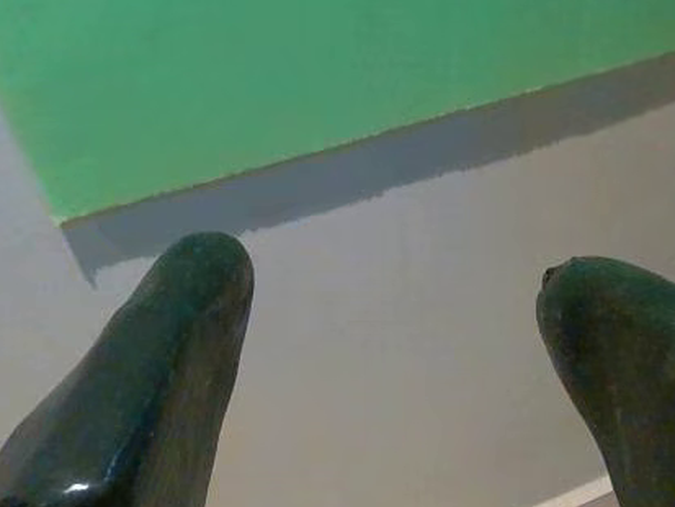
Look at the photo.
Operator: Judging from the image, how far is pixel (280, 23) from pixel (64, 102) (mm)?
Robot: 97
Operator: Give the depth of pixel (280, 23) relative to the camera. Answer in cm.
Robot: 28.9
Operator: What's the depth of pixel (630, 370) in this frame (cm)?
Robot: 7.9
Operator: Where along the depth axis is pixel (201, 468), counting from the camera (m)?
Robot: 0.084
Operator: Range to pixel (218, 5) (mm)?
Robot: 276
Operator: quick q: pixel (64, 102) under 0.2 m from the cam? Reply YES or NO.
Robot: NO.
